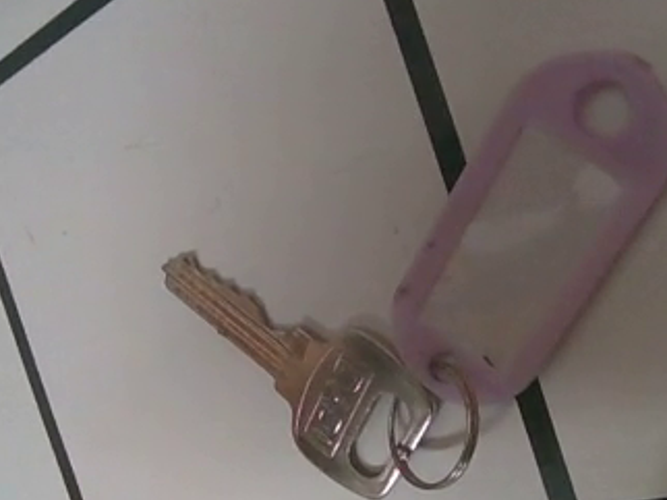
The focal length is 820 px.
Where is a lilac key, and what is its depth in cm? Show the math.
Position in the image: (562, 183)
Edge pixels: (427, 383), (642, 60)
Span in pixels = sqrt((642 - 427)**2 + (383 - 60)**2) = 388 px
Actual span ~ 4.9 cm
Depth = focal length * actual span / span in pixels = 820 * 4.9 / 388 = 10.4 cm
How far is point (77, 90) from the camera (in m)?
0.142
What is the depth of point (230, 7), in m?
0.122
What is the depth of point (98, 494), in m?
0.161
